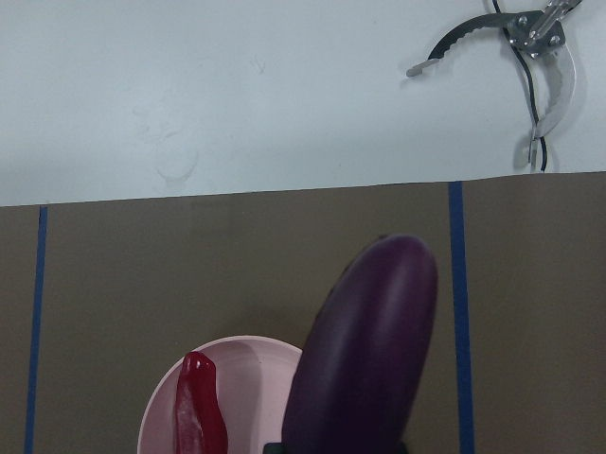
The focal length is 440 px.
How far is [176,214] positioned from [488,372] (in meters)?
0.295

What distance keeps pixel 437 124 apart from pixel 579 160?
13.3 centimetres

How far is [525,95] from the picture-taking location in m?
0.429

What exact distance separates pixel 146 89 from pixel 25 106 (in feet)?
0.648

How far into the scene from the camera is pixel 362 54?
1.583ft

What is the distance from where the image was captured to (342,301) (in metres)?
0.137

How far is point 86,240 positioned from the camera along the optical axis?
43.8 centimetres

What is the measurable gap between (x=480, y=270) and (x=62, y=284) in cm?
39.1

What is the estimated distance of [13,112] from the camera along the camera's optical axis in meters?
0.617

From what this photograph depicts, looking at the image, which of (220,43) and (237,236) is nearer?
(237,236)

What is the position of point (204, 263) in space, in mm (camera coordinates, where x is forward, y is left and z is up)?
(399, 90, -31)

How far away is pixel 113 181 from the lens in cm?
55.6

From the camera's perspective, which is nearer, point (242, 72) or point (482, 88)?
point (482, 88)

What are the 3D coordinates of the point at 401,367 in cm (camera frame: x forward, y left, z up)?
(12.7, -2.9, -4.0)

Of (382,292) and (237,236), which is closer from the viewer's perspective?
(382,292)

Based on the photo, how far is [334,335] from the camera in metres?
0.131

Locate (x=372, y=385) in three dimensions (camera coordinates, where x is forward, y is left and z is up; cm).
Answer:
(12.4, -2.0, -4.4)

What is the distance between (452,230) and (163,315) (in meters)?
0.264

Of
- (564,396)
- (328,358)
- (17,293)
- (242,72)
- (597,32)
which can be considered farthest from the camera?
(242,72)

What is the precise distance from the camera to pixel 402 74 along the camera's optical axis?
467mm

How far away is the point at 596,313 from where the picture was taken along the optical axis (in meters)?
0.310

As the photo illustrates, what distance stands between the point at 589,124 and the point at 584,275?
0.175 m

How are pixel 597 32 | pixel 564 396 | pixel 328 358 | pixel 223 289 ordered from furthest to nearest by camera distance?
pixel 597 32, pixel 223 289, pixel 564 396, pixel 328 358
